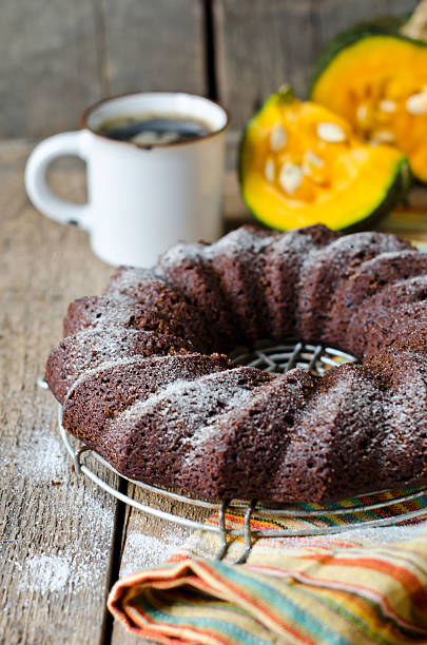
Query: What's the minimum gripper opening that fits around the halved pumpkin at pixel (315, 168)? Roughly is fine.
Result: About 10 cm, judging by the image.
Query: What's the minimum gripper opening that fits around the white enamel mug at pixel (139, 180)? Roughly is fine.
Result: About 10 cm, judging by the image.
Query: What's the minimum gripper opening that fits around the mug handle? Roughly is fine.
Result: About 4 cm, judging by the image.
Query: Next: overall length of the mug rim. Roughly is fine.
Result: Estimated 9 cm.
